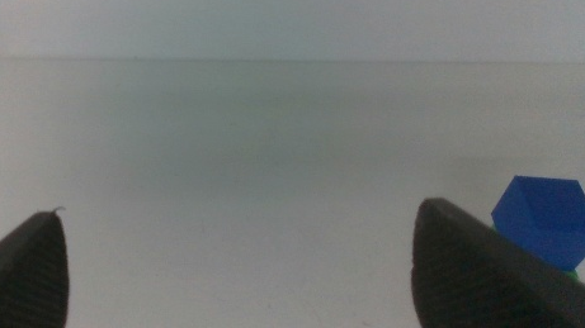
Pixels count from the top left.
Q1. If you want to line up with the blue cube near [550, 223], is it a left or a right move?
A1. right

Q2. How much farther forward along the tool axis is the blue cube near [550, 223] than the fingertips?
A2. 0.252 metres

